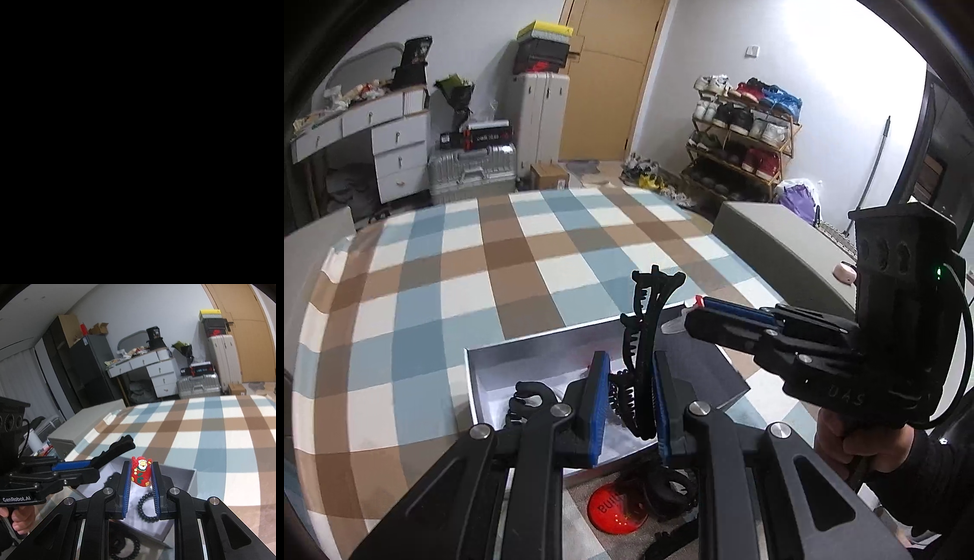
Depth estimate for the shoe rack at pixel (750, 137), please. In cm, please. Digits only.
116.7
Would you say the spot at (542, 230) sits under 20 cm away from the camera? Reply YES or NO.
NO.
What's the distance from my viewpoint to the checked tablecloth at pixel (456, 275)? In cm, please. Digits only.
27.2
between the wooden door at pixel (611, 77) and the spot at (459, 185) which is further from camera
wooden door at pixel (611, 77)
How far from the camera would you say the spot at (629, 495) is? In cm, please. Digits only.
14.9
